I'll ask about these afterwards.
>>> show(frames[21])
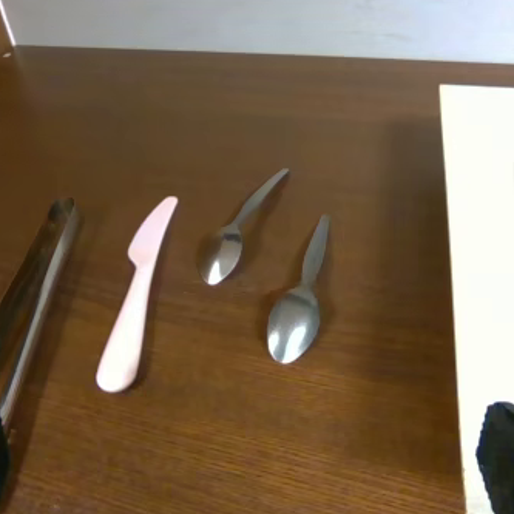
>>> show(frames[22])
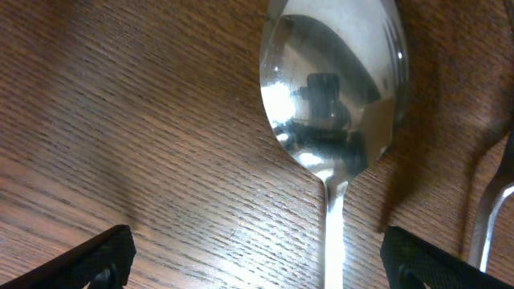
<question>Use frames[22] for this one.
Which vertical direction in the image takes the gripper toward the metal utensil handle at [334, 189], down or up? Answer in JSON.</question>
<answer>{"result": "up"}</answer>
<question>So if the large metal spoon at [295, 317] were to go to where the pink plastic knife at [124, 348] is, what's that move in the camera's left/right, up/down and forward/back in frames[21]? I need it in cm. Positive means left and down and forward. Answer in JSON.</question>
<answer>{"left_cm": 9.5, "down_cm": 1.8, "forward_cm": 0.5}</answer>
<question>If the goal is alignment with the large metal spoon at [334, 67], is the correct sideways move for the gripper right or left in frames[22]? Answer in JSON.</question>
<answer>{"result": "right"}</answer>
